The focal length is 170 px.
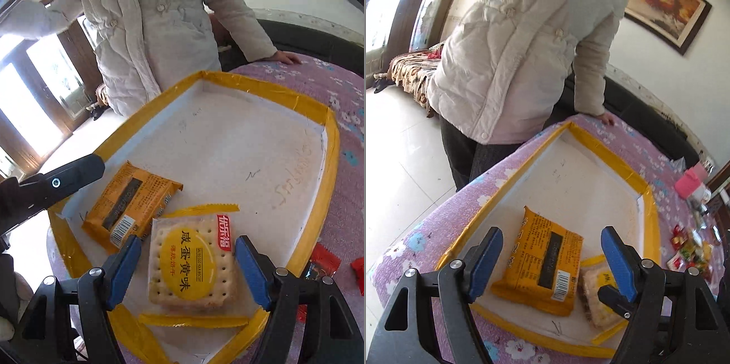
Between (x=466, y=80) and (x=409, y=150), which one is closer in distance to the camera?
(x=466, y=80)

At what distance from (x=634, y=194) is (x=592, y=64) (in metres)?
0.400

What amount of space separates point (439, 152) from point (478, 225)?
1.240 meters

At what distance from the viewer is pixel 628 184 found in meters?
0.331

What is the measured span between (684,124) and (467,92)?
1.903m

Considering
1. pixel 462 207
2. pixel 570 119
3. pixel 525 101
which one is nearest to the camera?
pixel 462 207

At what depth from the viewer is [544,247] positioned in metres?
0.155

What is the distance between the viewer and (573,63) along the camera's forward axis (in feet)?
1.501

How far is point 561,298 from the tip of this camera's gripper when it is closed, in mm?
70

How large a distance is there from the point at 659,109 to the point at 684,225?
1477 millimetres

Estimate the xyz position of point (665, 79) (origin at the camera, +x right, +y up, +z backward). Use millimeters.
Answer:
(1125, 1008, -1163)

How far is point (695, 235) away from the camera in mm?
322

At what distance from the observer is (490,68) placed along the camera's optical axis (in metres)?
0.291

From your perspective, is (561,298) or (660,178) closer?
(561,298)

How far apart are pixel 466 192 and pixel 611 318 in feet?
0.703

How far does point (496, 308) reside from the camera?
0.113 metres

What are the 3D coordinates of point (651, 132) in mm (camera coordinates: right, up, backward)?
(938, 450, -1320)

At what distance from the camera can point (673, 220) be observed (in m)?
0.365

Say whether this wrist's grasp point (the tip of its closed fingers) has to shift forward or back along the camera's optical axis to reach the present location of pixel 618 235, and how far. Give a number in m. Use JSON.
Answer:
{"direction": "back", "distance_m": 0.033}

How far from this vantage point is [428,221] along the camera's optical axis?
5.46 inches

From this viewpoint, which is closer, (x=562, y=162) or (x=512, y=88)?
(x=562, y=162)

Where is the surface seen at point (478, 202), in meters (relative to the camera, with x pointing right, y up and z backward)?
(-0.076, -0.022, -0.179)

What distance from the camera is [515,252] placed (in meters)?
0.140

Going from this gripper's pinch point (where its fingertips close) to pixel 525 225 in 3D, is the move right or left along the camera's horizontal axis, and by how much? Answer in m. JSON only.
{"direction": "left", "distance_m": 0.024}

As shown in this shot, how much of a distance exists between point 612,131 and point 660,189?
25.8 cm

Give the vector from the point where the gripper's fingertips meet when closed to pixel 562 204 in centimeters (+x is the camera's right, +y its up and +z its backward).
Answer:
(1.7, 0.7, -9.8)

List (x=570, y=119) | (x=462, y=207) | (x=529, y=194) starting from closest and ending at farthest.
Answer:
(x=462, y=207) → (x=529, y=194) → (x=570, y=119)
